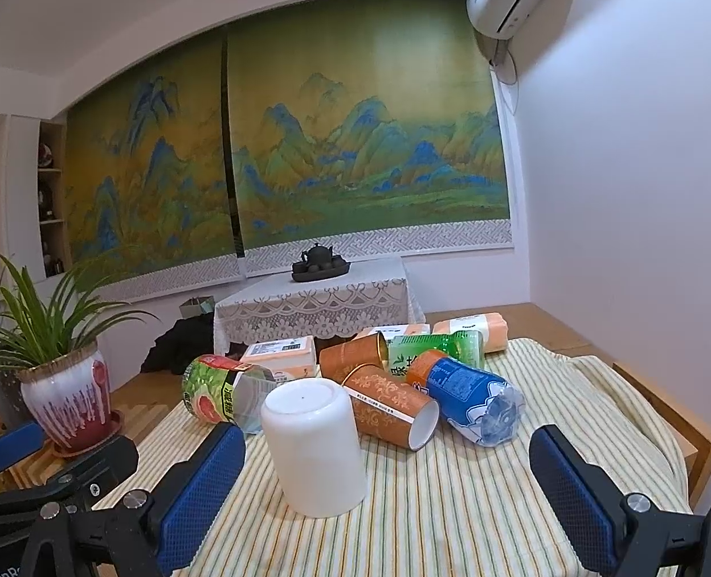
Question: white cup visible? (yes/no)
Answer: Yes.

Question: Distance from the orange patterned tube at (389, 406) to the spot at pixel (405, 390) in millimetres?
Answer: 23

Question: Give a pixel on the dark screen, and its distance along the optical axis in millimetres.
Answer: Not in view.

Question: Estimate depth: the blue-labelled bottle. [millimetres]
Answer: 295

